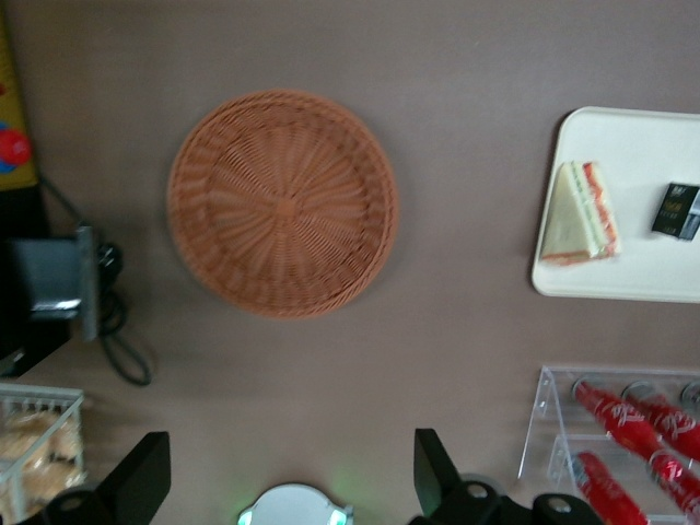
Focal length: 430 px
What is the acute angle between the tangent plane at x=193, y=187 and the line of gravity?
41°
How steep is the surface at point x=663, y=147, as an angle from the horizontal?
0°
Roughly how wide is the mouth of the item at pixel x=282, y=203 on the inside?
27.7cm
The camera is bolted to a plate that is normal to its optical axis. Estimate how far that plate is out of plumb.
74°
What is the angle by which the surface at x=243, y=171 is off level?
3°
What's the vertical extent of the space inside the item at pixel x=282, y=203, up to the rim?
4.1cm
